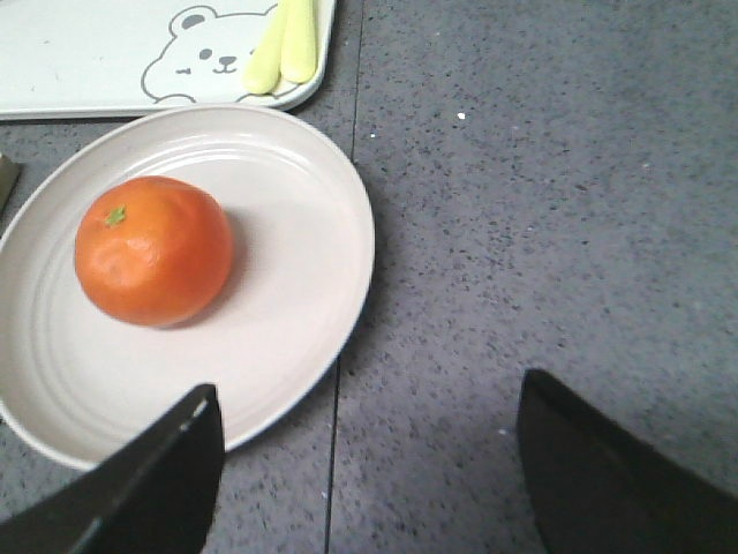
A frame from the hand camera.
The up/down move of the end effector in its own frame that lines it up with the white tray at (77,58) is 0.065 m up.
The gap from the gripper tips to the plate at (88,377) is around 0.216 m.
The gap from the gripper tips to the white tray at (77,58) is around 0.396 m.
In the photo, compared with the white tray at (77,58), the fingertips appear lower.
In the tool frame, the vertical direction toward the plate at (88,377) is down.
